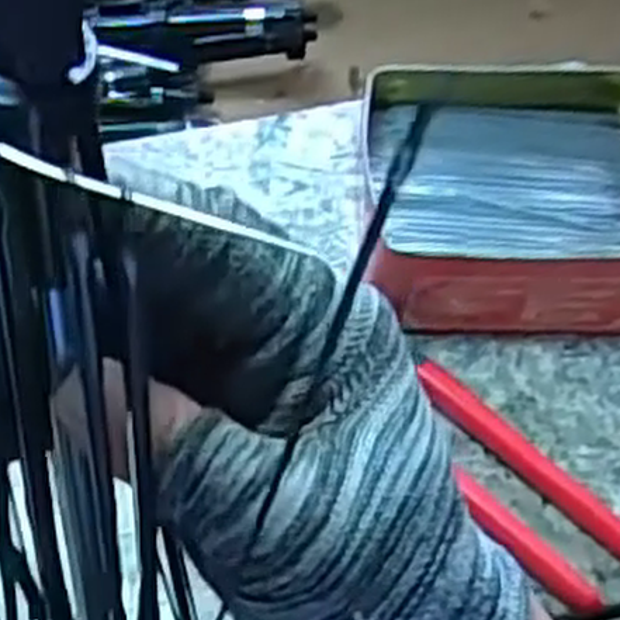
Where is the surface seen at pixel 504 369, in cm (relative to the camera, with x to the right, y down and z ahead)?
(7.7, 2.5, 46.3)

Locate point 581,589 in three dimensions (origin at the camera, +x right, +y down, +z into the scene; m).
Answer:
(0.095, 0.099, 0.395)

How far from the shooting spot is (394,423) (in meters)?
0.222

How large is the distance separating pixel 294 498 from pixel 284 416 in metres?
0.021

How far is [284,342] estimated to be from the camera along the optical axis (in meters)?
0.217

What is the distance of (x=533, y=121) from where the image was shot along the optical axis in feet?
1.657

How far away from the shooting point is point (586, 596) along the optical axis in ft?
1.295

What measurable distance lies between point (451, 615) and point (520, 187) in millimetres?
286

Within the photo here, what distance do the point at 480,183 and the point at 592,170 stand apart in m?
0.049

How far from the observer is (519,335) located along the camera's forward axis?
472mm

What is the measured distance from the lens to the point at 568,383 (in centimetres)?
46.1

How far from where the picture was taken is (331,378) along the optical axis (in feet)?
0.727

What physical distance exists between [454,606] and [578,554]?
0.668 ft

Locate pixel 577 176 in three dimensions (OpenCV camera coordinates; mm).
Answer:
(109, -53, 495)

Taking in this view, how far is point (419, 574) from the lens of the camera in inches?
8.67

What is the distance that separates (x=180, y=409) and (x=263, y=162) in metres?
0.316

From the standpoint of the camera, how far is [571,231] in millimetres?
467
